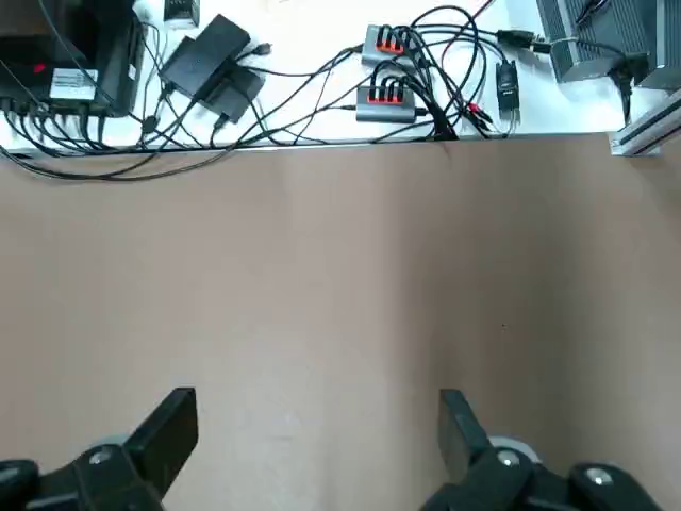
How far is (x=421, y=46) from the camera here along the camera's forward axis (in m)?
0.687

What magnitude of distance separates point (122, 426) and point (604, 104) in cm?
92.2

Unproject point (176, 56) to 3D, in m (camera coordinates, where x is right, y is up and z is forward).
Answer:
(-0.273, 0.336, 0.672)

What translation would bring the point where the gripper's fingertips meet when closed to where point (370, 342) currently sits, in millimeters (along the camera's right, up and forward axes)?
(51, -72, 471)

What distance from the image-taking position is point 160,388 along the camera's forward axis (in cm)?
62.6

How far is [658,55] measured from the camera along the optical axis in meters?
0.628

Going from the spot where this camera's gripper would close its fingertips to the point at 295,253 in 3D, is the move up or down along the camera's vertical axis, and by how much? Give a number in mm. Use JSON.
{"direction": "up", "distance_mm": 63}

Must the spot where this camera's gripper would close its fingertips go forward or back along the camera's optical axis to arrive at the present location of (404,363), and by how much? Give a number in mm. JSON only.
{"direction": "forward", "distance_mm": 464}

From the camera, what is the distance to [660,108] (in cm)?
55.7

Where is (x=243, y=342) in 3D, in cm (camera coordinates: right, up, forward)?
(-15.2, -12.4, 63.4)

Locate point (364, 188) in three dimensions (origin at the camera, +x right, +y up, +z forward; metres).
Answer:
(0.036, 0.117, 0.667)

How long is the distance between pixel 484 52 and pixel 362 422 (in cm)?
64.0

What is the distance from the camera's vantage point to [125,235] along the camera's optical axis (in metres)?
0.669

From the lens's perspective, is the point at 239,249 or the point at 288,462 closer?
the point at 288,462

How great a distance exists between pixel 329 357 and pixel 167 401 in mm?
510

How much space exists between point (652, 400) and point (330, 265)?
514 millimetres

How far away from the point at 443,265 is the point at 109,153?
0.587 meters

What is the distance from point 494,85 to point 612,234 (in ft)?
1.012

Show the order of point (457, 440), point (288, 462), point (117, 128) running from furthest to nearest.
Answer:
point (117, 128), point (288, 462), point (457, 440)

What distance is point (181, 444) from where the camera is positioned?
12.8cm

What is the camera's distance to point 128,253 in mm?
664

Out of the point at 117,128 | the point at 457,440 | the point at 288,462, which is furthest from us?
the point at 117,128

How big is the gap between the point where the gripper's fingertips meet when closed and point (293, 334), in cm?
48.5

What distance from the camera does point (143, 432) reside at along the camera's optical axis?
0.108m

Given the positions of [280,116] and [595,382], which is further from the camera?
[280,116]

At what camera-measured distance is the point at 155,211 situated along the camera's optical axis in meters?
0.674
